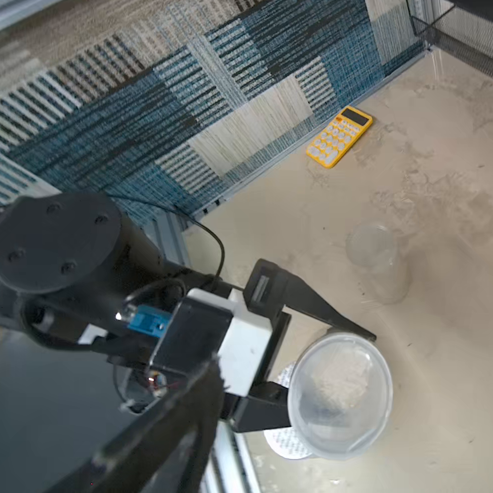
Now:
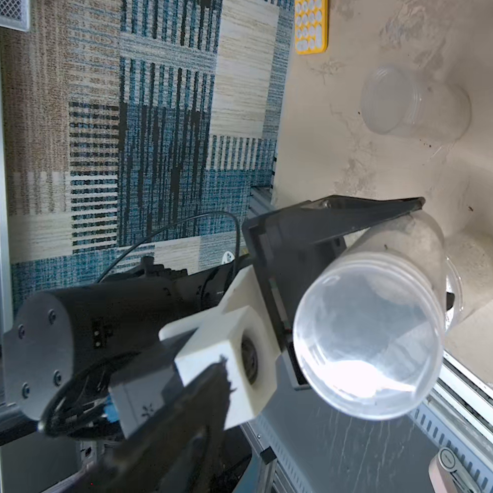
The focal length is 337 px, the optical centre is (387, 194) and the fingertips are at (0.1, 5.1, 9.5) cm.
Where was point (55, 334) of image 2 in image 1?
[94, 234]
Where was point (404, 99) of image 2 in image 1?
[377, 252]
